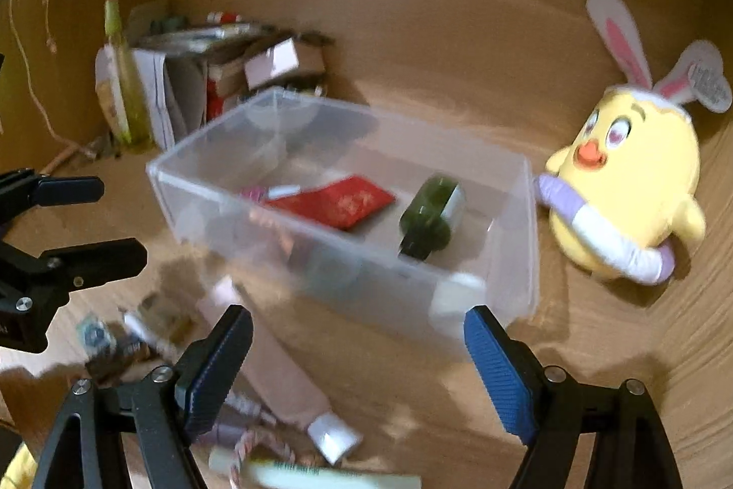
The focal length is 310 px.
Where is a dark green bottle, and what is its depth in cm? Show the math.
Position in the image: (433, 214)
Endpoints: (408, 206), (454, 231)
Apparent size = √((454 − 408)² + (231 − 206)²) = 52 px
Actual size ≈ 3.9 cm
Depth = focal length × actual size / apparent size = 310 × 3.9 / 52 = 23.2 cm
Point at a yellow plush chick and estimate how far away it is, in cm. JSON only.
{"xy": [615, 148], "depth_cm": 17.5}
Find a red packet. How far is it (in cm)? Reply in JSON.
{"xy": [337, 205], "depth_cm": 26.7}
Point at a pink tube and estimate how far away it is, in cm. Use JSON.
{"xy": [290, 394], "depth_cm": 15.8}
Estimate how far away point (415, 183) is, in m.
0.297
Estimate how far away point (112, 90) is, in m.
0.281
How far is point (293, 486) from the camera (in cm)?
11.1
